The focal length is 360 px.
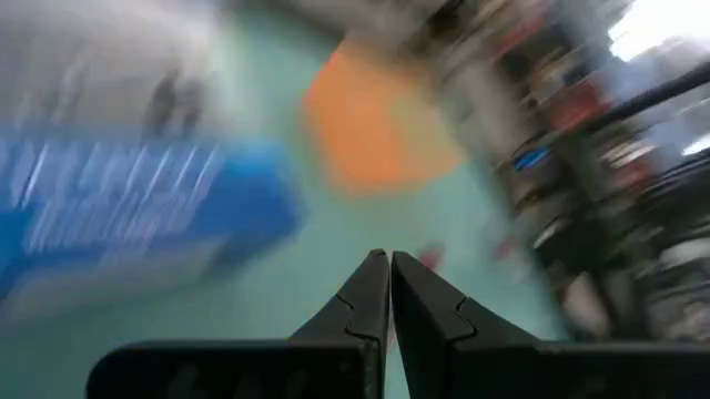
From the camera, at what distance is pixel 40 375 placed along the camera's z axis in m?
0.146

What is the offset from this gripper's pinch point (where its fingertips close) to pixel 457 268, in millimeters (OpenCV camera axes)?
(96, 51, 272)

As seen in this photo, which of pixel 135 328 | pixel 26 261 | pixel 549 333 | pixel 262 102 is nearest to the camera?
pixel 26 261

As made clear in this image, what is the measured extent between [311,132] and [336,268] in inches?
4.77

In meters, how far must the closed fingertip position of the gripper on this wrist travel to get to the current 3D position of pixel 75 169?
0.124

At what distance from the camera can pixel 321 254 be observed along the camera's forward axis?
10.76 inches

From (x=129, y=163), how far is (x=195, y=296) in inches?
3.42

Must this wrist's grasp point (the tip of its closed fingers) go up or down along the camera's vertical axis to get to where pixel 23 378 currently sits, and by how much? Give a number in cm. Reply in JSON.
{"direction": "down", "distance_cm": 5.1}

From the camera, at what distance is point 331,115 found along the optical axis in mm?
339

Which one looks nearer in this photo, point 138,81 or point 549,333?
point 138,81

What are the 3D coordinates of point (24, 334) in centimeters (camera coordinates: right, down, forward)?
(-13.8, 5.5, 14.7)

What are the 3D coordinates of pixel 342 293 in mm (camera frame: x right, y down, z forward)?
(-3, 19, 77)

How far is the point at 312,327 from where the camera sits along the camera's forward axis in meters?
0.062

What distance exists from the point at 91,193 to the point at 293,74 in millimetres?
235

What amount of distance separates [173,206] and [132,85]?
83 millimetres

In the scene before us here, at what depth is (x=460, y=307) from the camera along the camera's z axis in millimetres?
70

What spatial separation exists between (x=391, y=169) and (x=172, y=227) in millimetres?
257

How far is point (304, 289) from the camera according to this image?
0.823 feet

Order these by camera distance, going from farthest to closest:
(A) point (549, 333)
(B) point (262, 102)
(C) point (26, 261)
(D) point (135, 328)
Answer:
(A) point (549, 333) → (B) point (262, 102) → (D) point (135, 328) → (C) point (26, 261)

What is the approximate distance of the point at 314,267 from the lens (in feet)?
0.867

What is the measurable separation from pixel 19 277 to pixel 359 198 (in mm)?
243

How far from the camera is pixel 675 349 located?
1.37 inches

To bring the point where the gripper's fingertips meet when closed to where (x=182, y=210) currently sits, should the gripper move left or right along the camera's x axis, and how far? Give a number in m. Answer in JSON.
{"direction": "left", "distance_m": 0.085}

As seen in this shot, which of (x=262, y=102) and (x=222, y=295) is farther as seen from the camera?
(x=262, y=102)

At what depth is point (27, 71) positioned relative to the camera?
6.14 inches

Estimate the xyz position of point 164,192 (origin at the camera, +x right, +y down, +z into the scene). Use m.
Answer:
(-0.082, -0.004, 0.152)

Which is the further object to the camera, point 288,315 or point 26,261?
point 288,315
